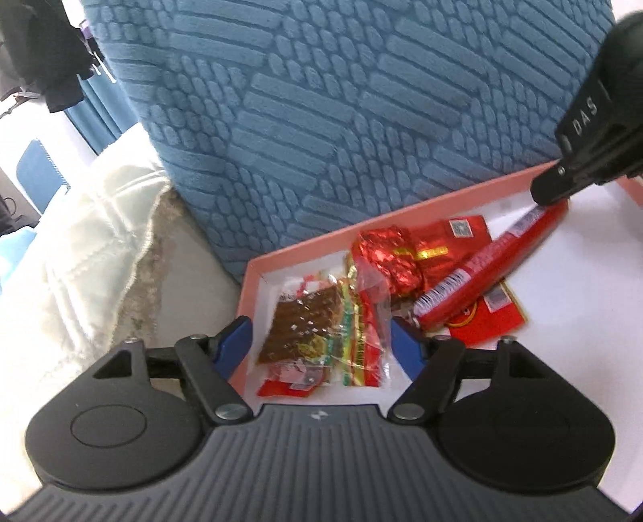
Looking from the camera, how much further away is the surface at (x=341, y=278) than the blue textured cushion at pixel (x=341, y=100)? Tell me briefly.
4.2 centimetres behind.

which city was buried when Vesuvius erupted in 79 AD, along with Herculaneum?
Pompeii was buried in that eruption.

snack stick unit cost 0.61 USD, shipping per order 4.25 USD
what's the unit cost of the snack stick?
The snack stick costs 0.61 USD per unit.

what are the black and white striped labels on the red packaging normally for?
They are barcodes, scanned to identify the product, usually at checkout.

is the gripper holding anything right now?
No, the jaws are open and nothing is gripped between them.

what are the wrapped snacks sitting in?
a shallow pink box with a white inside

